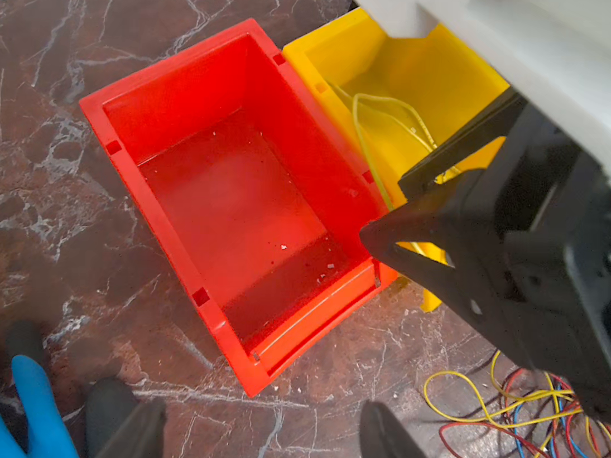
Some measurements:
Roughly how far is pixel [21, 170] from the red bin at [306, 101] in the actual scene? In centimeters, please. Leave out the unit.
21.0
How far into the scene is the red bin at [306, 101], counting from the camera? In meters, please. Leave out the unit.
0.224
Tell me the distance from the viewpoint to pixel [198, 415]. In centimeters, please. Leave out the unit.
23.6
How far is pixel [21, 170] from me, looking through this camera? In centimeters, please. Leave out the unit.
24.7
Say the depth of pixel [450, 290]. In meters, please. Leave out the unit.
0.154
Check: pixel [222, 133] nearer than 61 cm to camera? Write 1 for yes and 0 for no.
1
